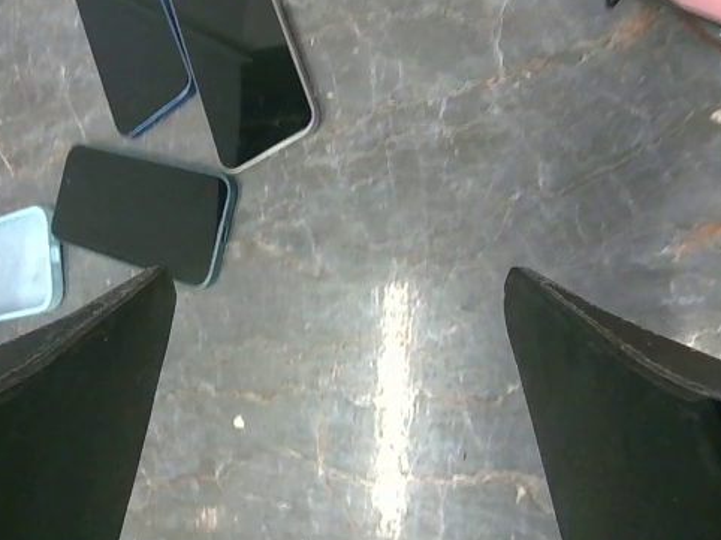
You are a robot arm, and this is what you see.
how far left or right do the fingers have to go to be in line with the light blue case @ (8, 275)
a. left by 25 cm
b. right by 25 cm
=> a
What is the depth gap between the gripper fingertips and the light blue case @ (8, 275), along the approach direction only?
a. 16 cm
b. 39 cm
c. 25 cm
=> a
